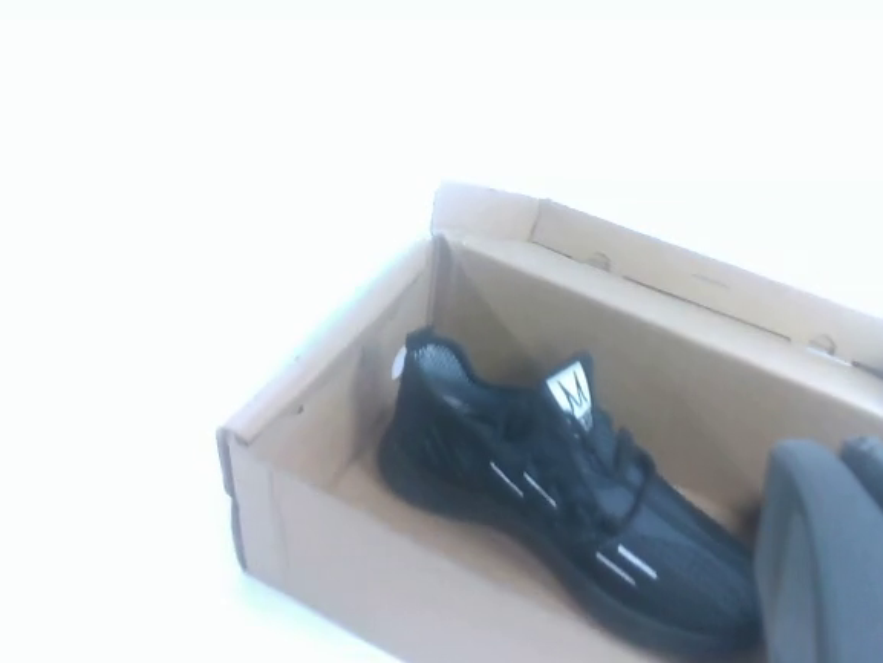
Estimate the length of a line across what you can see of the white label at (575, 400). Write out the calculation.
Real size ≈ 3.5 cm
Opposite edges: (563, 370), (586, 428)
Size in the image = √((586 - 563)² + (428 - 370)²) = 62 px
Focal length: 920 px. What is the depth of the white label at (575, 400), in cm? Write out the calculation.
Distance = focal length × real size / size in the image = 920 × 3.5 / 62 = 51.9 cm
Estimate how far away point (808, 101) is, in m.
0.706
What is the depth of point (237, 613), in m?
0.530
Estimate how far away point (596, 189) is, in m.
0.840
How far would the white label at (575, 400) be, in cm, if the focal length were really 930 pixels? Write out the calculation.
Distance = focal length × real size / size in the image = 930 × 3.5 / 62 = 52.5 cm
